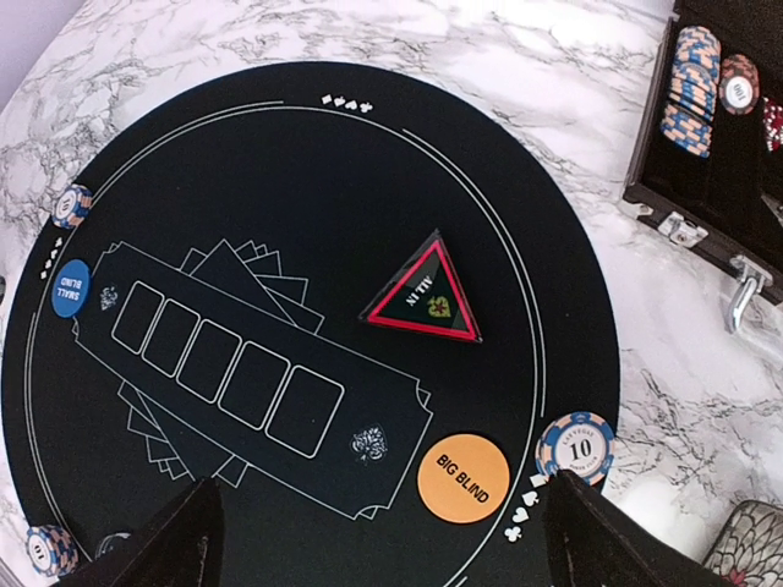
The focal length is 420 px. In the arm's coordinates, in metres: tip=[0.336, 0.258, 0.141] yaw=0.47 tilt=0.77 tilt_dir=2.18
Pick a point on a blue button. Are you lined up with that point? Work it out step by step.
Blue button: pixel (71, 284)
Going straight down, the gripper lands at: (415, 459)
Offset right in the picture ~ -0.270 m
Offset up in the picture ~ 0.114 m
Picture right, in the arm's axes = (cos(yaw), sin(yaw)) = (cos(0.47), sin(0.47)) = (0.892, 0.453)
Picture up, in the arm's axes = (-sin(yaw), cos(yaw)) = (-0.453, 0.892)
Move = offset right * picture right + offset up * picture up = -0.270 * (0.892, 0.453) + 0.114 * (-0.453, 0.892) = (-0.292, -0.021) m
Target = tip + move = (0.336, 0.258) + (-0.292, -0.021) = (0.044, 0.237) m
Length of the move = sqrt((-0.292)**2 + (-0.021)**2) = 0.293 m
Lined up (within 0.02 m)? 0.293 >= 0.02, so no
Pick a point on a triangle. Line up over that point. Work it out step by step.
Triangle: pixel (422, 300)
Going straight down, the gripper lands at: (415, 459)
Offset right in the picture ~ 0.006 m
Offset up in the picture ~ 0.087 m
Picture right, in the arm's axes = (cos(yaw), sin(yaw)) = (cos(0.47), sin(0.47)) = (0.892, 0.453)
Picture up, in the arm's axes = (-sin(yaw), cos(yaw)) = (-0.453, 0.892)
Move = offset right * picture right + offset up * picture up = 0.006 * (0.892, 0.453) + 0.087 * (-0.453, 0.892) = (-0.034, 0.080) m
Target = tip + move = (0.336, 0.258) + (-0.034, 0.080) = (0.302, 0.338) m
Length of the move = sqrt((-0.034)**2 + 0.080**2) = 0.087 m
Lined up before moving (within 0.02 m)? 0.087 >= 0.02, so no
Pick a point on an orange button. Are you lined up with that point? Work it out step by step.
Orange button: pixel (463, 471)
Going straight down, the gripper lands at: (415, 459)
Offset right in the picture ~ 0.025 m
Offset up in the picture ~ -0.007 m
Picture right, in the arm's axes = (cos(yaw), sin(yaw)) = (cos(0.47), sin(0.47)) = (0.892, 0.453)
Picture up, in the arm's axes = (-sin(yaw), cos(yaw)) = (-0.453, 0.892)
Move = offset right * picture right + offset up * picture up = 0.025 * (0.892, 0.453) + (-0.007) * (-0.453, 0.892) = (0.025, 0.005) m
Target = tip + move = (0.336, 0.258) + (0.025, 0.005) = (0.361, 0.263) m
Length of the move = sqrt(0.025**2 + 0.005**2) = 0.025 m
Lined up (within 0.02 m)? 0.025 >= 0.02, so no
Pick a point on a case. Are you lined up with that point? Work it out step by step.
Case: pixel (702, 202)
Going straight down, the gripper lands at: (415, 459)
Offset right in the picture ~ 0.177 m
Offset up in the picture ~ 0.126 m
Picture right, in the arm's axes = (cos(yaw), sin(yaw)) = (cos(0.47), sin(0.47)) = (0.892, 0.453)
Picture up, in the arm's axes = (-sin(yaw), cos(yaw)) = (-0.453, 0.892)
Move = offset right * picture right + offset up * picture up = 0.177 * (0.892, 0.453) + 0.126 * (-0.453, 0.892) = (0.101, 0.193) m
Target = tip + move = (0.336, 0.258) + (0.101, 0.193) = (0.437, 0.451) m
Length of the move = sqrt(0.101**2 + 0.193**2) = 0.218 m
Lined up (within 0.02 m)? 0.218 >= 0.02, so no
